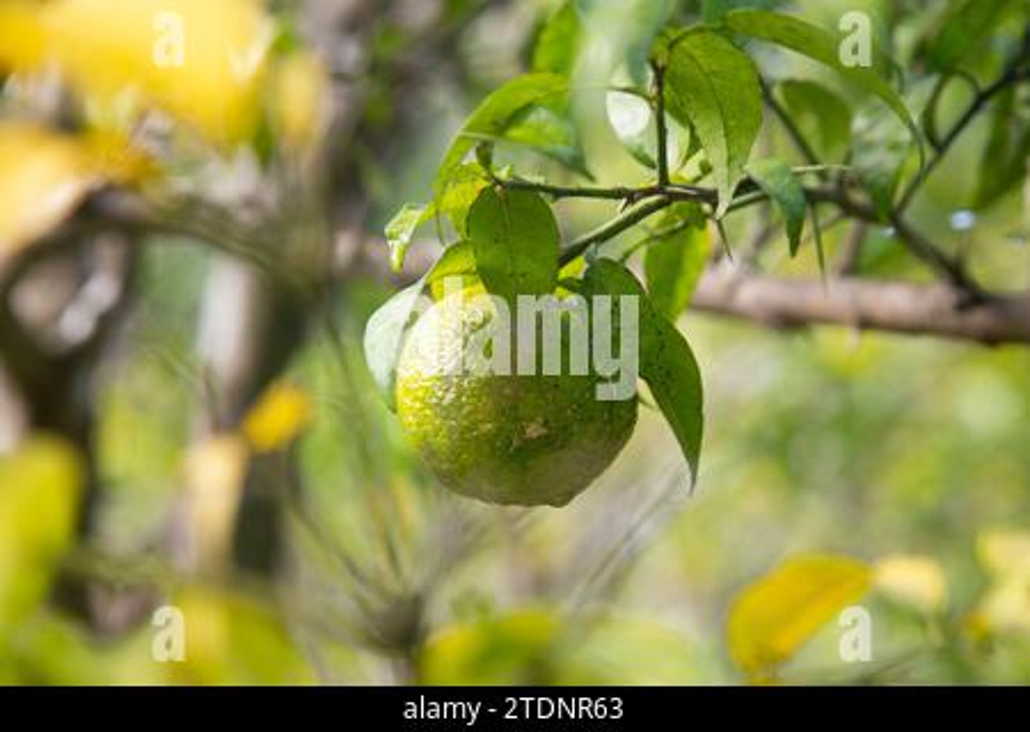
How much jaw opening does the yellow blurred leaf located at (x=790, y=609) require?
approx. 2.8 centimeters
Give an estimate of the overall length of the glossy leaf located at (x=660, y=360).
approx. 6.5 centimeters
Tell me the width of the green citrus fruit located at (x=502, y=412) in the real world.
approx. 6.4 centimeters
